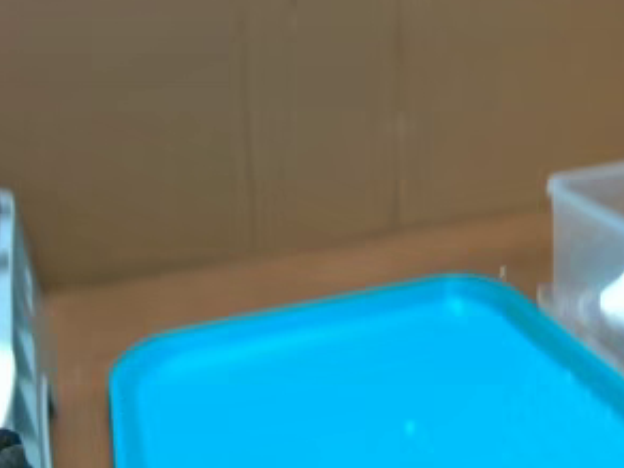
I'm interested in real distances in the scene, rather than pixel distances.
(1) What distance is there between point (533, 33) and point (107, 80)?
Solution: About 397 millimeters, straight-line.
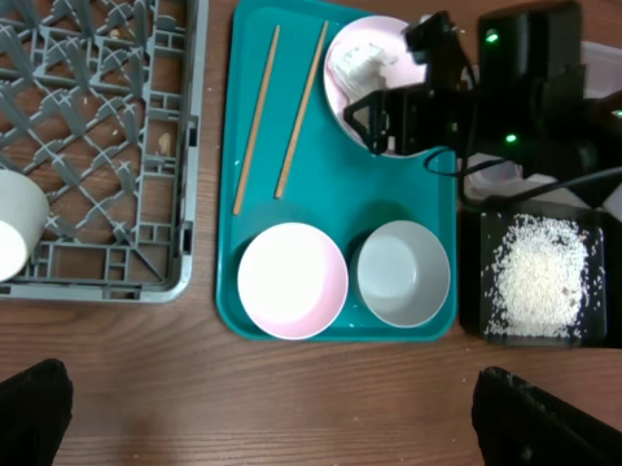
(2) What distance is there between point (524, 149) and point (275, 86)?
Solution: About 282 millimeters, straight-line.
